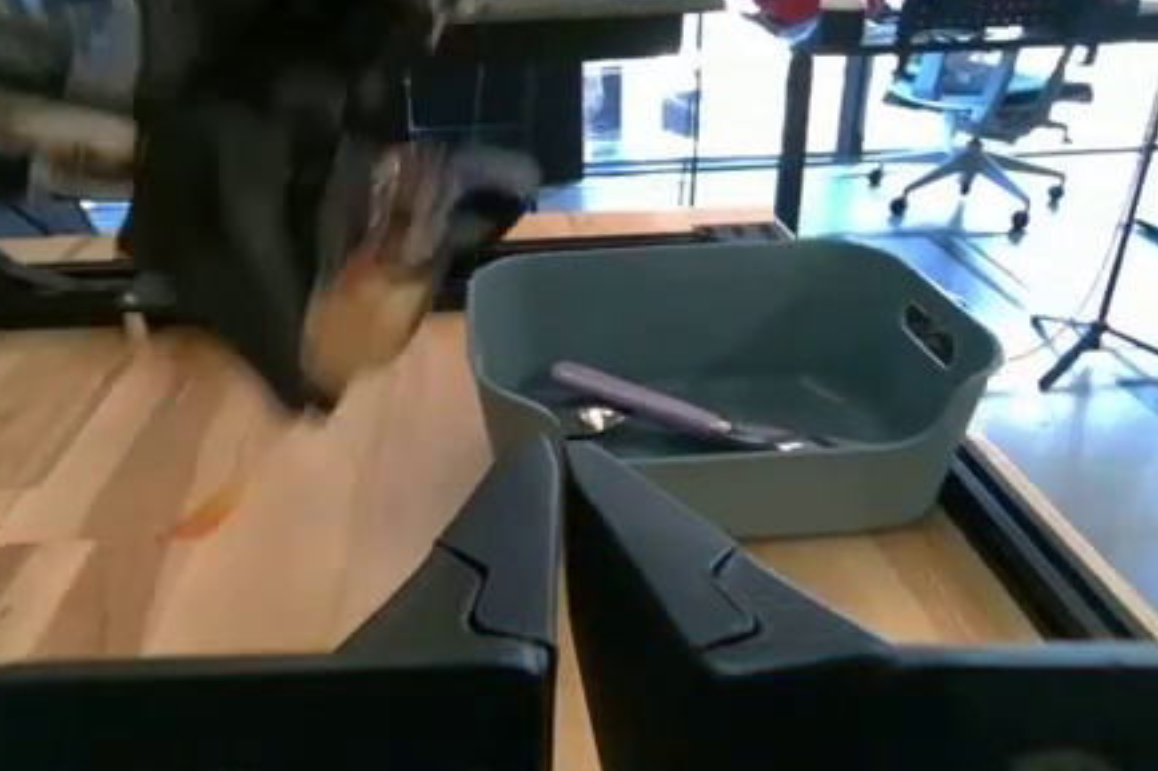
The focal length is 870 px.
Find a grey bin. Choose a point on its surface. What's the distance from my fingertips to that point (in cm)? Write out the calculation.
Where the fingertips would meet: pixel (575, 470), depth ≈ 10.9 cm
Grey bin: pixel (876, 377), depth ≈ 41.1 cm
Forward = object depth − fingertip depth = 41.1 − 10.9 = 30.2 cm
Right of the fingertips ≈ 17.3 cm
Down from the fingertips ≈ 0.8 cm
Distance = √(forward² + right² + down²) = √(30.2² + 17.3² + 0.8²) = 34.8 cm
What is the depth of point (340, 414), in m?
0.46
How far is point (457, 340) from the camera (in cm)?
53.2
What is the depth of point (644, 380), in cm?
45.4
